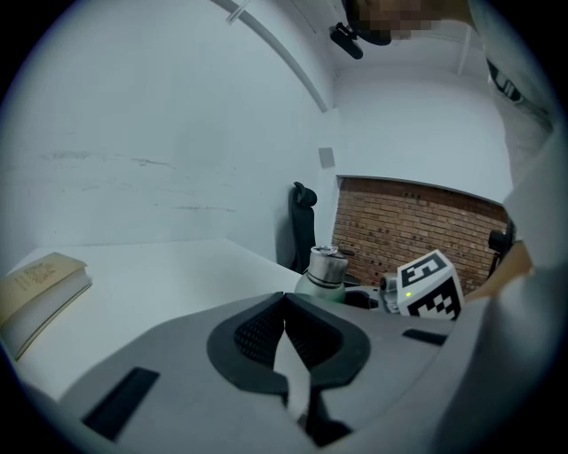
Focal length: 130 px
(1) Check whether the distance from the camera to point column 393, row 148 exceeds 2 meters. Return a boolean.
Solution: false
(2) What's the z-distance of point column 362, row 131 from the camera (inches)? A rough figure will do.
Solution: 46
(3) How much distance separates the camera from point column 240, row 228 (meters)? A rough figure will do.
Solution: 0.72
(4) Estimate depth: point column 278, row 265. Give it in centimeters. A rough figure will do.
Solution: 45
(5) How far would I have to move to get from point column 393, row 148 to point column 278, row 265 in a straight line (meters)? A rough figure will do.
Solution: 1.58
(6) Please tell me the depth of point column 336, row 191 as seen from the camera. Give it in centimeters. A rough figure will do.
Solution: 150
